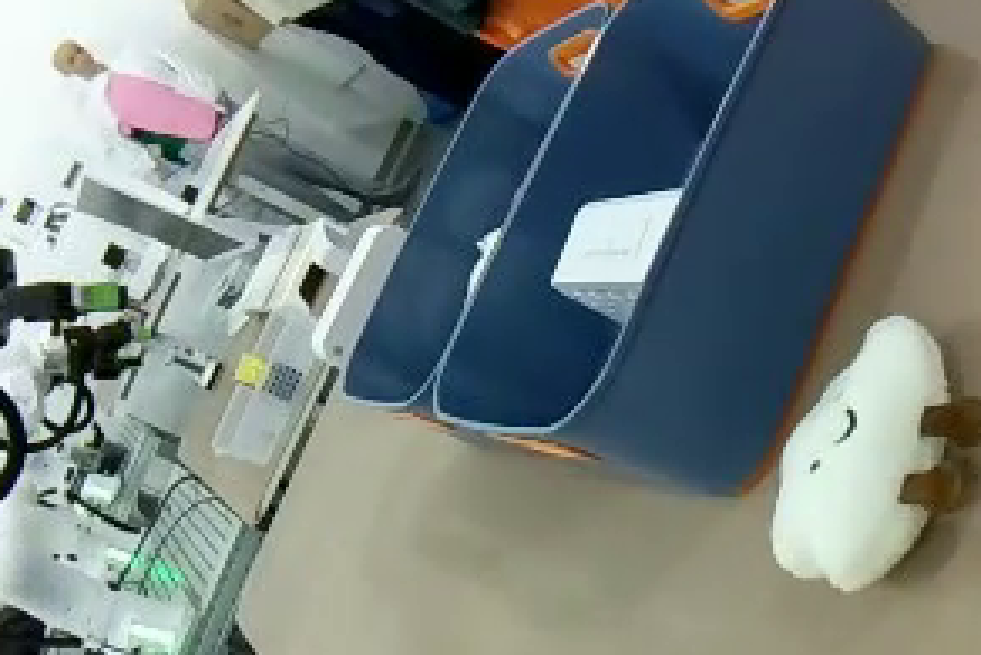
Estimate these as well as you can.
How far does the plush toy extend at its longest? About 8.9 centimeters
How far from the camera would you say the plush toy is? About 41.7 centimeters
